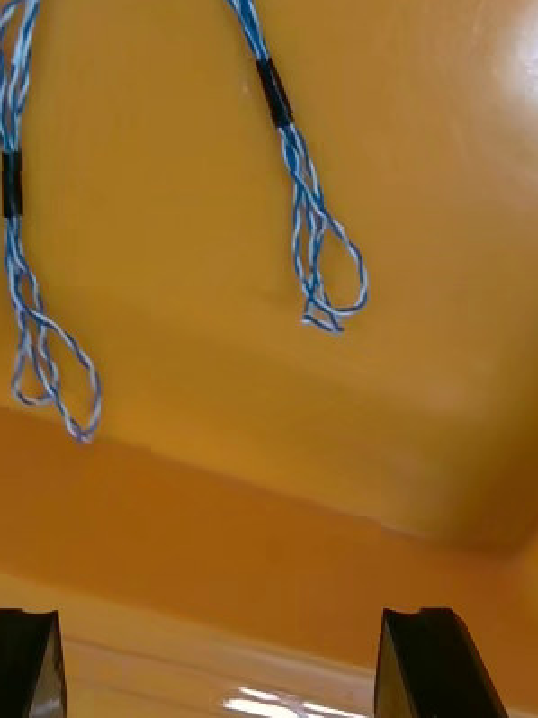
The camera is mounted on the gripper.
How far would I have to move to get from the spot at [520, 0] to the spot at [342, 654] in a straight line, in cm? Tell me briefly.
The real-world distance between the spot at [520, 0] and the spot at [342, 654] is approximately 19.0cm.
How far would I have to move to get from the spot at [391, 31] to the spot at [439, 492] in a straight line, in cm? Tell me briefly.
The real-world distance between the spot at [391, 31] and the spot at [439, 492] is approximately 16.0cm.
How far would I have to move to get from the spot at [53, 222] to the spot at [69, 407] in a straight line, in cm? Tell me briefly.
The real-world distance between the spot at [53, 222] and the spot at [69, 407] is approximately 6.3cm.
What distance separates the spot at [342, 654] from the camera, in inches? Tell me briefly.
From the lens, the spot at [342, 654] is about 8.4in away.
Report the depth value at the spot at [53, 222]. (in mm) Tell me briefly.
The camera sees the spot at [53, 222] at a depth of 206mm.
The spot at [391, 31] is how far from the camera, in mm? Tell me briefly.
The estimated depth of the spot at [391, 31] from the camera is 192mm.
